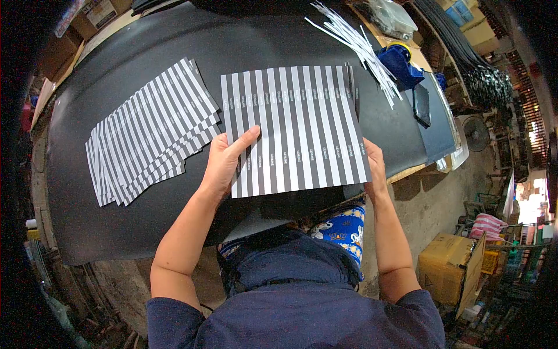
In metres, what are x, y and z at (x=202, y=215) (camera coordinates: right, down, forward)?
(-0.137, 0.068, 0.254)

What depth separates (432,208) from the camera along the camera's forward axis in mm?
1390

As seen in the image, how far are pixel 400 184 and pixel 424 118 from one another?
107.0 centimetres

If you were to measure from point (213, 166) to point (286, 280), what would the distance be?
253 millimetres

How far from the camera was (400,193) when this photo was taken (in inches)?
51.26

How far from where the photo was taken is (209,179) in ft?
0.81

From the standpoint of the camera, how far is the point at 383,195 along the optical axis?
282mm

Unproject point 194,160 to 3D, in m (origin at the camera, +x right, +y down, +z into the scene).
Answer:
(-0.190, -0.024, 0.321)

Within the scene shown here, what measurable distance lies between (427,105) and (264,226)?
630mm

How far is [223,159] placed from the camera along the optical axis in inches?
9.74

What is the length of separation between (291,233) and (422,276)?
188.7 centimetres

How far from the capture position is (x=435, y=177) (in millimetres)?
1459

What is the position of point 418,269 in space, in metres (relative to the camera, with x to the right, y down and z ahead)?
(1.347, 1.006, 1.275)

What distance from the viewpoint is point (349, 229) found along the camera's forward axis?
0.47 meters

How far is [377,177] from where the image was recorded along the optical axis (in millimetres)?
272

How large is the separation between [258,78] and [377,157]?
0.24 m

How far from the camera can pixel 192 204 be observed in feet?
0.81

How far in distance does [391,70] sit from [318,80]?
0.37 metres
